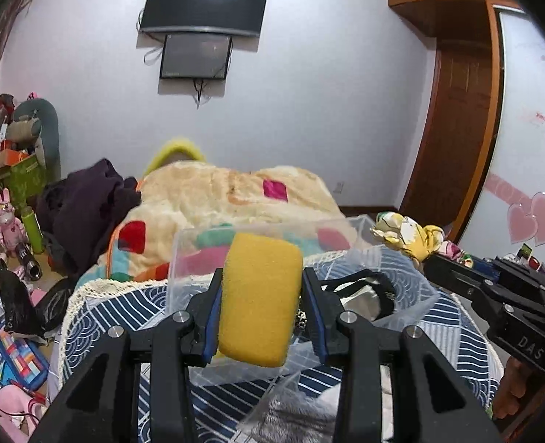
Q1. Tell me the distance between the camera and the yellow rectangular foam sponge. No need to be exact.
A1. around 10 cm

